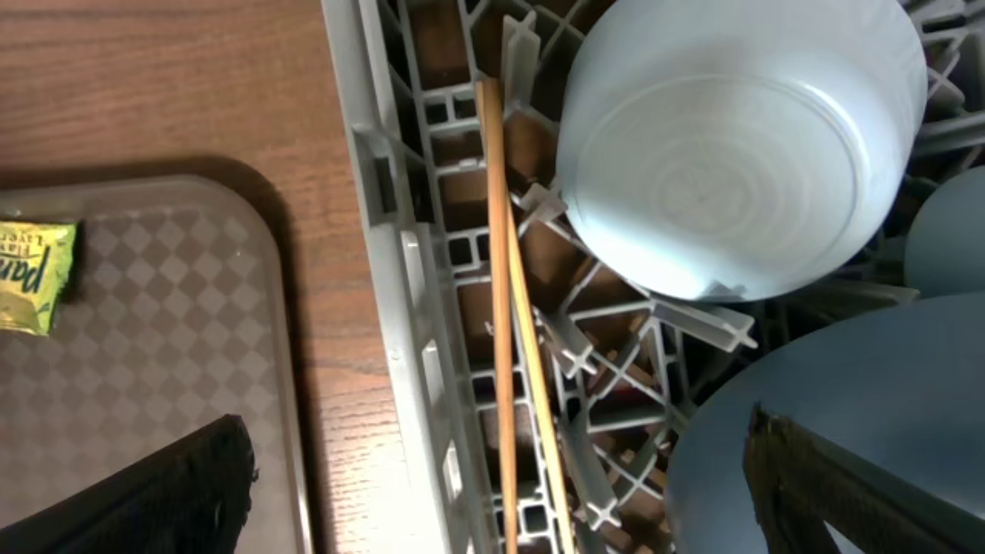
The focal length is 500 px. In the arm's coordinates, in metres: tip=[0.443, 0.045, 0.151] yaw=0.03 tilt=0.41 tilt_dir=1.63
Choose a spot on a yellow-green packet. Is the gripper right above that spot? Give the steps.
Yellow-green packet: at (36, 243)
Going straight down, the gripper lands at: (494, 346)
Error right in the picture: about -0.230 m
Error up in the picture: about 0.048 m
Picture right, in the arm's axes = (cos(yaw), sin(yaw)) = (cos(0.03), sin(0.03)) = (1.000, 0.030)
Picture up, in the arm's axes = (-sin(yaw), cos(yaw)) = (-0.030, 1.000)
Move = error right * picture right + error up * picture up = -0.230 * (1.000, 0.030) + 0.048 * (-0.030, 1.000) = (-0.231, 0.041) m
Target = tip + move = (0.443, 0.045) + (-0.231, 0.041) = (0.212, 0.086) m
Distance to move = sqrt((-0.231)^2 + 0.041^2) = 0.235 m
Lined up (within 0.02 m)? 0.235 >= 0.02, so no
